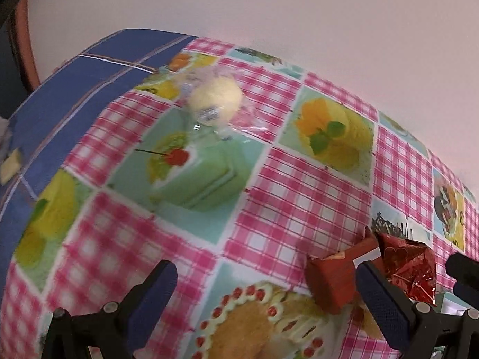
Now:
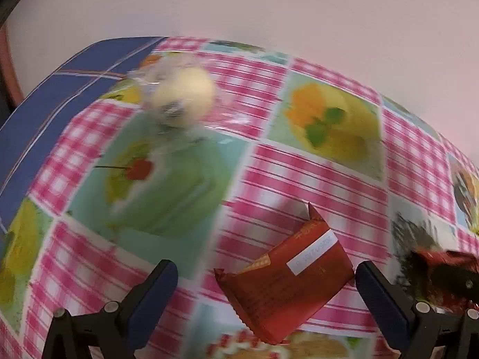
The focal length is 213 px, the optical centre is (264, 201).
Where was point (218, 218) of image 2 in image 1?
[239, 200]
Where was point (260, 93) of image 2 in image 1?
[276, 104]
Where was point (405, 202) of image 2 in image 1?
[386, 205]
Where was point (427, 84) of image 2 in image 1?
[422, 107]
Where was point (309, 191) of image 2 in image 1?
[308, 188]
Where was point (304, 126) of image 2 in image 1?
[309, 135]
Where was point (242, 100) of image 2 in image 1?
[261, 108]
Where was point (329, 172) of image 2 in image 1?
[325, 174]
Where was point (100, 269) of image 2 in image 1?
[140, 233]
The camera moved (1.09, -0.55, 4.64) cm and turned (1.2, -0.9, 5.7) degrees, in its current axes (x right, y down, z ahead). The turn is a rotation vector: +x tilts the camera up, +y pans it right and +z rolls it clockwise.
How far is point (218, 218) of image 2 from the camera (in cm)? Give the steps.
In image 1: (239, 200)
Lens distortion: small
Corrected for the turn = (239, 200) rotated by (-1.2, 0.9, -5.7) degrees = (243, 207)
Parallax in x = 243 - 218 = 25 px
Pixels from centre = 243 - 264 = -21 px
Depth = (focal length × move right - pixels from centre × move ahead) / parallax = (213 × 1.09 - (-21) × 4.64) / 25 = (232.17 - (-97.44)) / 25 = 329.61 / 25 = 13.2 cm
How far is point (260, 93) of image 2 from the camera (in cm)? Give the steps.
In image 1: (276, 104)
Lens distortion: too large to triangulate
Estimated depth ≈ 19.6 cm
